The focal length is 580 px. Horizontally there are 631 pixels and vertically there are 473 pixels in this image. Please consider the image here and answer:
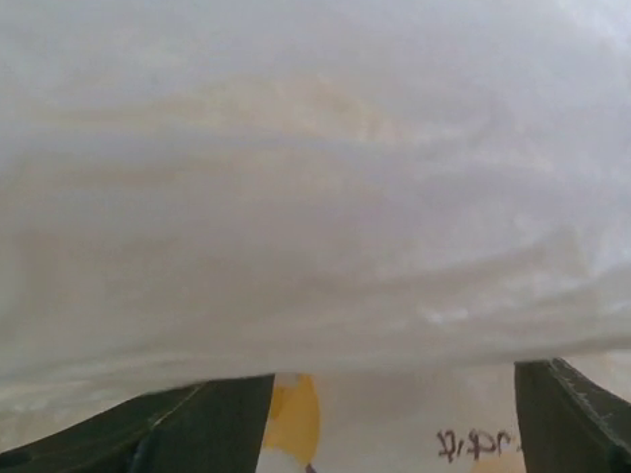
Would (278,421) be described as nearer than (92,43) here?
Yes

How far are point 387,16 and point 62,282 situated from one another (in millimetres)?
154

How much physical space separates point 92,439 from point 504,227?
0.19m

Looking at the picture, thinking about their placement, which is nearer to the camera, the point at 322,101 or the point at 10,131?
the point at 10,131

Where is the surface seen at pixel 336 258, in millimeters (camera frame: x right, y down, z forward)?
(9, 8, 228)

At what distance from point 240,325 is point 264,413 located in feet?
0.26

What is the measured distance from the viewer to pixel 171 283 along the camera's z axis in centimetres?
21.5

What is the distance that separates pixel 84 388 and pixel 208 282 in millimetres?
54

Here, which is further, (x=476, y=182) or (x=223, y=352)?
(x=476, y=182)

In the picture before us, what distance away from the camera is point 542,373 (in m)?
0.11

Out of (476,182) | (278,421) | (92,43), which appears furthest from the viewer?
(476,182)

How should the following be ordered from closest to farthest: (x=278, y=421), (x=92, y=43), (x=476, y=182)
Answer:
(x=278, y=421) < (x=92, y=43) < (x=476, y=182)

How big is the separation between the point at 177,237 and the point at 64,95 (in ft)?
0.20

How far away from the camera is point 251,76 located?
225mm

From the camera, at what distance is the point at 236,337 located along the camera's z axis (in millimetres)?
222

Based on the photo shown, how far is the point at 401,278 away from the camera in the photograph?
0.23 m

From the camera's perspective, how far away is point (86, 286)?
0.687 feet

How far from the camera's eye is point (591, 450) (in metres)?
0.08

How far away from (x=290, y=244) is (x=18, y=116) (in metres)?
0.10

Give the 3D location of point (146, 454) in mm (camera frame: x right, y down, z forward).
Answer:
(-23, 30, 84)

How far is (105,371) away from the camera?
213 mm

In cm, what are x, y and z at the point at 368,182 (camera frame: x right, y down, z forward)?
(2.2, -2.2, 23.3)

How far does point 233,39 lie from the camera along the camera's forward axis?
0.22 m
